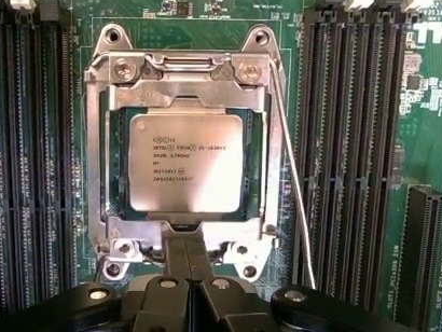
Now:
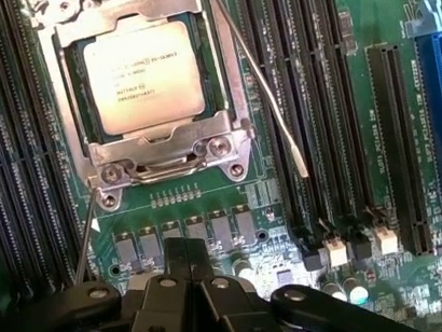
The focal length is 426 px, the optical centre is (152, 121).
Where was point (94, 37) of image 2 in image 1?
[146, 108]
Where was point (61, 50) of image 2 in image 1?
[108, 111]
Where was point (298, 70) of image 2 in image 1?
[338, 191]
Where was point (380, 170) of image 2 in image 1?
[387, 304]
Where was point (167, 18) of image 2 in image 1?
[226, 110]
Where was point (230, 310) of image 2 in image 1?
on the gripper
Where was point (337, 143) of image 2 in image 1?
[355, 270]
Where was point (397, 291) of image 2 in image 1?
out of view
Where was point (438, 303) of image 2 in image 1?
out of view
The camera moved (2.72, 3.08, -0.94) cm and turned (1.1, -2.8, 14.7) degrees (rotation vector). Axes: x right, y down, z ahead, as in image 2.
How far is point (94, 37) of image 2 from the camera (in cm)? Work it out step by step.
In image 1: (146, 108)
Lens distortion: small
With the camera's turn undone = (146, 108) rotated by (-1.1, 2.8, -14.7) degrees = (165, 115)
Parallax in y = 115 - 37 = 78 px
Pixels from centre = 115 - 121 = -6 px
Depth = (focal length * move down - pixels from centre * move ahead) / parallax = (426 * 3.08 - (-6) * (-0.94)) / 78 = (1312.08 - 5.64) / 78 = 1306.44 / 78 = 16.7 cm
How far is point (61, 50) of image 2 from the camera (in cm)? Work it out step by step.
In image 1: (108, 111)
Lens distortion: small
With the camera's turn undone = (108, 111) rotated by (-1.1, 2.8, -14.7) degrees = (129, 128)
Parallax in y = 128 - 50 = 78 px
Pixels from centre = 128 - 121 = 7 px
Depth = (focal length * move down - pixels from centre * move ahead) / parallax = (426 * 3.08 - 7 * (-0.94)) / 78 = (1312.08 - (-6.58)) / 78 = 1318.66 / 78 = 16.9 cm
